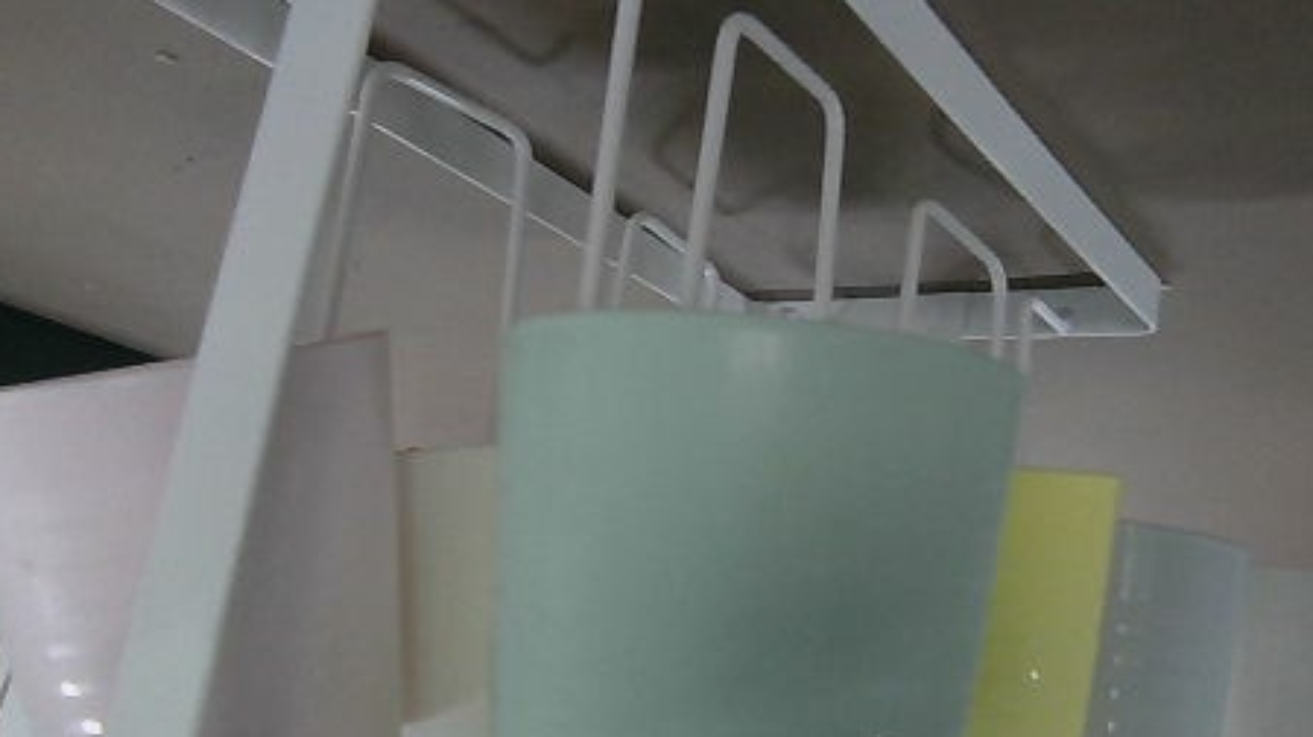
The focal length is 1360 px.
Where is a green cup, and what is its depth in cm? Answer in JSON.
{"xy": [747, 527], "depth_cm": 15.7}
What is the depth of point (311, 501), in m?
0.221
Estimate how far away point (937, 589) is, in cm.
16.7
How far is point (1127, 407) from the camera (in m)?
0.490
